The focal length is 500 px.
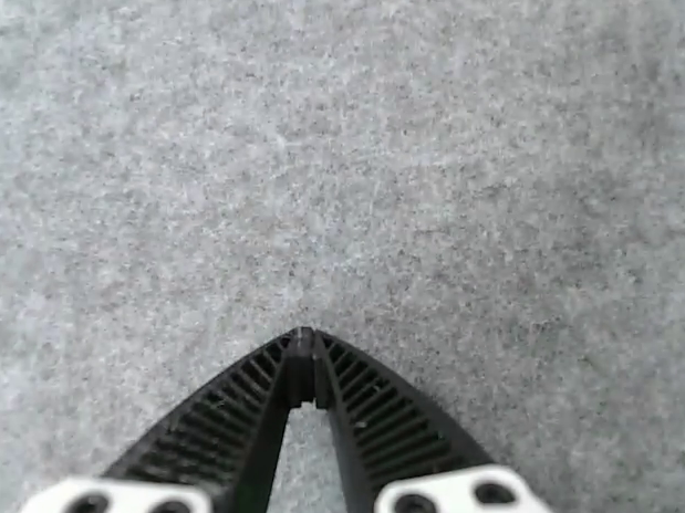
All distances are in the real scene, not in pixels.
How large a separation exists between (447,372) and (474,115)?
69 millimetres

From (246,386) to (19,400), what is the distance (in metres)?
0.080

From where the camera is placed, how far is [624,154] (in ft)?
0.439

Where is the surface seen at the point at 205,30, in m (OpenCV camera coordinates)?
(-0.040, -0.066, 0.146)

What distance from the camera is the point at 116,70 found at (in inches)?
5.80

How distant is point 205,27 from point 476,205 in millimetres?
93

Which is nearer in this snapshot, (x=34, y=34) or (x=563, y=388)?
(x=563, y=388)

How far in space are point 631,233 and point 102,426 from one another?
149mm

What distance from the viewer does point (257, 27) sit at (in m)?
0.145

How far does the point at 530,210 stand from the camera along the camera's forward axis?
5.29 inches

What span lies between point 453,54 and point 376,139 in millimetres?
32

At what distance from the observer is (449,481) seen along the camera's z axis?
0.246 feet

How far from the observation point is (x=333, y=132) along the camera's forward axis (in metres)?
0.140

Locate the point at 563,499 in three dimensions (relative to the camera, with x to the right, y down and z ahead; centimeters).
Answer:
(5.5, 6.0, 12.7)

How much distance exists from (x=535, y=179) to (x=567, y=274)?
0.086ft

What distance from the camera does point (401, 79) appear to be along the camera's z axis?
0.140 meters

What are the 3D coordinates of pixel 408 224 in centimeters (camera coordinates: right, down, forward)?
(1.8, -0.8, 13.6)

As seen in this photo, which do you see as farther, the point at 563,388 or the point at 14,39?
the point at 14,39

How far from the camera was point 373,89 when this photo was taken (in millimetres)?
141

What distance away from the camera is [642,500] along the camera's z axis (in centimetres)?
12.6
